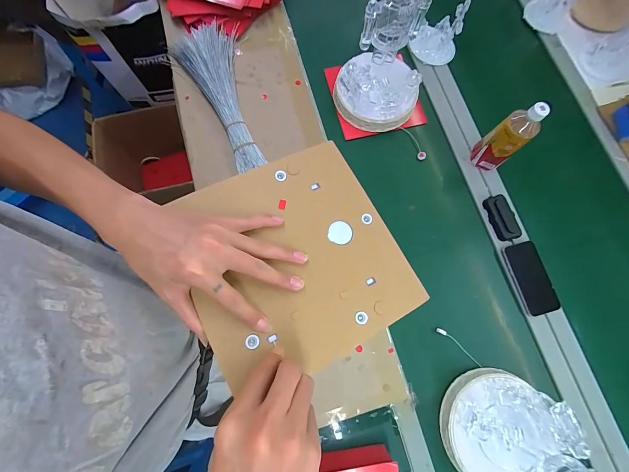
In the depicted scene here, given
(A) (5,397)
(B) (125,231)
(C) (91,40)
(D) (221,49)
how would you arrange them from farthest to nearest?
(C) (91,40) > (D) (221,49) > (B) (125,231) > (A) (5,397)

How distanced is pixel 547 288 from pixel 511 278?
0.237ft

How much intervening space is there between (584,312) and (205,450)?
1.264 metres

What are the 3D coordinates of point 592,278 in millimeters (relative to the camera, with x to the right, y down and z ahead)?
(732, 113, 744)

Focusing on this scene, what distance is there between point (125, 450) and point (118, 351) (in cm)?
7.0

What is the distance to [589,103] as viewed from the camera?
0.777 m

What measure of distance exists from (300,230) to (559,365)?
65.2 centimetres

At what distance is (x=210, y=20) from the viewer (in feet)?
2.406

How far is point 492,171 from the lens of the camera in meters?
0.687

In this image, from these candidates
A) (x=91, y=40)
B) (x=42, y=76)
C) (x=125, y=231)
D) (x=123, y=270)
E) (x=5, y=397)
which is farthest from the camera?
(x=42, y=76)

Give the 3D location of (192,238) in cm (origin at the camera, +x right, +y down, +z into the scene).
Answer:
(-10.0, 0.2, 23.1)

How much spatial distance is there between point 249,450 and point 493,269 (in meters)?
0.813

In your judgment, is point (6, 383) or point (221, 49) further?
point (221, 49)

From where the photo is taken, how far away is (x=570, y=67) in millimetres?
790

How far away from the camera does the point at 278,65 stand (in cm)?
75.2

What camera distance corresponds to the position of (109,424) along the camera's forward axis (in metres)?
0.194

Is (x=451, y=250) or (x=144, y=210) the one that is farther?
(x=451, y=250)

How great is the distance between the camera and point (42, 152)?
0.905 ft

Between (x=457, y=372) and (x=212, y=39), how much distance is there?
0.985 metres

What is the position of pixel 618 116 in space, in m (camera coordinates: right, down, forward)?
(0.781, -0.306, 0.726)

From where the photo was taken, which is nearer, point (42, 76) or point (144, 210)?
point (144, 210)

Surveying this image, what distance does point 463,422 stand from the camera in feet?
1.726

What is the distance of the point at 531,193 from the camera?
89.5cm
